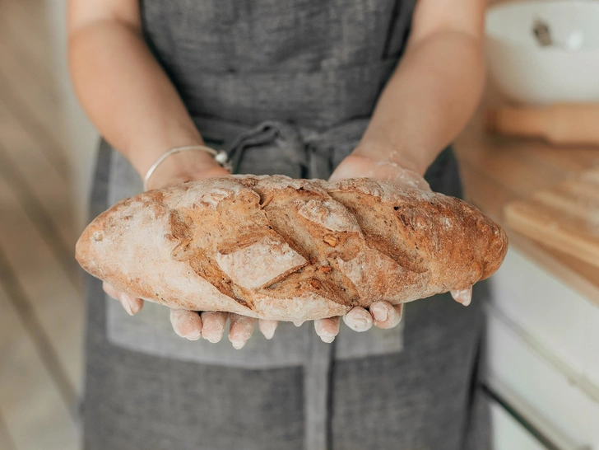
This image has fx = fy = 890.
**Can you tell me which is farther away, the silver bracelet @ 212,152 or the crusty bread loaf @ 290,245?**
the silver bracelet

**Please, the length of the crusty bread loaf @ 290,245 (metres)?**
about 0.321 m

**Determine the length of the silver bracelet @ 212,152. I need it in metres.**
about 0.069 m

